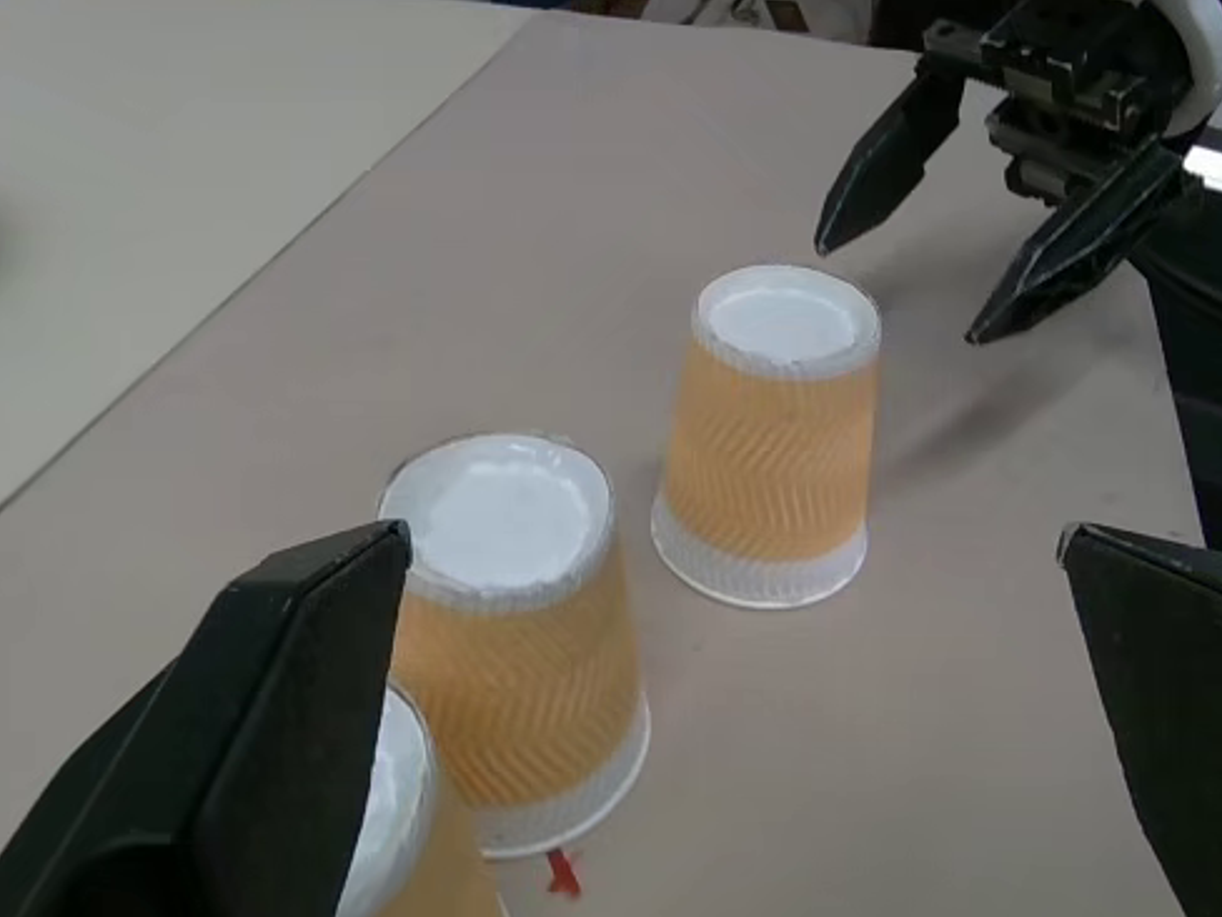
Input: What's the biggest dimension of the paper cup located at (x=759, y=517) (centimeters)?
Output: 10 centimeters.
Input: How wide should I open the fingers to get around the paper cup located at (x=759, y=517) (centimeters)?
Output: 6 centimeters.
